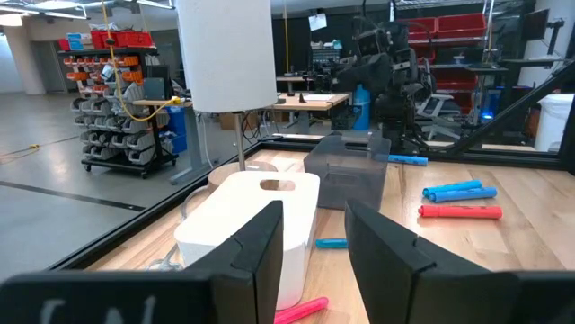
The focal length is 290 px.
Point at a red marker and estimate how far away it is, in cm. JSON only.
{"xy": [464, 211], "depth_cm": 45.3}
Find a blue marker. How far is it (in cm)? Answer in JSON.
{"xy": [482, 193], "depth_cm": 51.3}
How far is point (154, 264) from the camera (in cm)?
38.2
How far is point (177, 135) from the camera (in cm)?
333.5
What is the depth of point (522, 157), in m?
0.669
